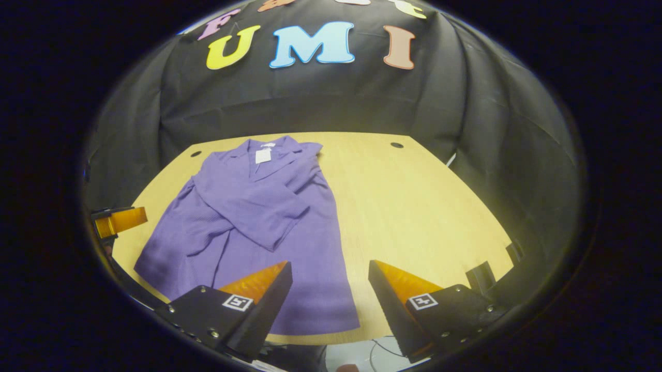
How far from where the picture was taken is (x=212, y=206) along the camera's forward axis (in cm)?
25.8

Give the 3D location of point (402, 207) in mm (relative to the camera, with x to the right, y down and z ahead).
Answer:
(146, 41, 326)

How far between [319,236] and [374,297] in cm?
14.0

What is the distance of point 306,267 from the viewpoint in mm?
214

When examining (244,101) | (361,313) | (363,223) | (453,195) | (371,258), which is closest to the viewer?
(361,313)

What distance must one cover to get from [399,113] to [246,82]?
72.0cm

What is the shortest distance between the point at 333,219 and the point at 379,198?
0.122 m

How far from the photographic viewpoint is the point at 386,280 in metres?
0.104

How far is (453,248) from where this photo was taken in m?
0.233

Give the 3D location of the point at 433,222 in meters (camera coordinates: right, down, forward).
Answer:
(0.207, 0.075, 0.288)

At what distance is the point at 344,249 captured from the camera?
24.7 cm

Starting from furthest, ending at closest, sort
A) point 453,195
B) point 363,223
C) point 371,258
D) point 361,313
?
1. point 453,195
2. point 363,223
3. point 371,258
4. point 361,313

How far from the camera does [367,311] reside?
160 millimetres

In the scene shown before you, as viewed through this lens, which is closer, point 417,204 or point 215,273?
point 215,273

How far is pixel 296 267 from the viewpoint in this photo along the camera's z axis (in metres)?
0.214

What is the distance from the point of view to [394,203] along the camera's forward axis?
0.337 m

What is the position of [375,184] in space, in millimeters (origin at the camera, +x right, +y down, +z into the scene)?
(104, -17, 391)

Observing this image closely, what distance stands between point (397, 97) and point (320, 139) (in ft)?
1.397

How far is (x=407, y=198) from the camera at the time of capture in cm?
35.1

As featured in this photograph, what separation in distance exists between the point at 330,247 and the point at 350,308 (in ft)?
0.369

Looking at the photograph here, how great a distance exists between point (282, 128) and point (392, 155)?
492 millimetres

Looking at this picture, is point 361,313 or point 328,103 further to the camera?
point 328,103

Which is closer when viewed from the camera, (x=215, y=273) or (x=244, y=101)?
(x=215, y=273)
